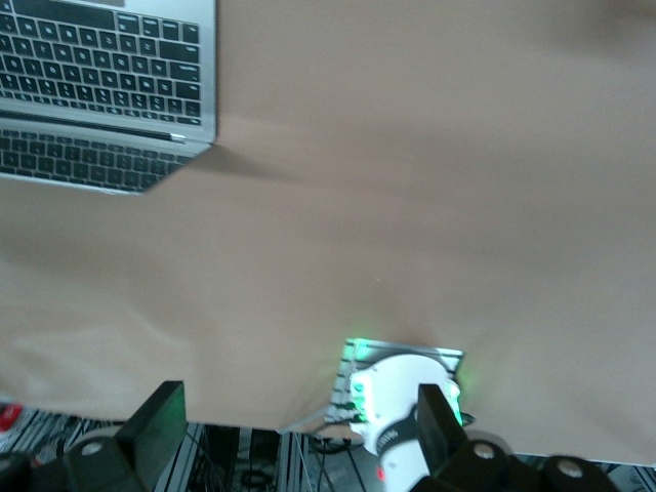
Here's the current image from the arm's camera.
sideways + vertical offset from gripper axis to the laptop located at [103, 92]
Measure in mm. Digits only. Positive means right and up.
(-229, 194)
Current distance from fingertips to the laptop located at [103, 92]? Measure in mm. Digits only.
411
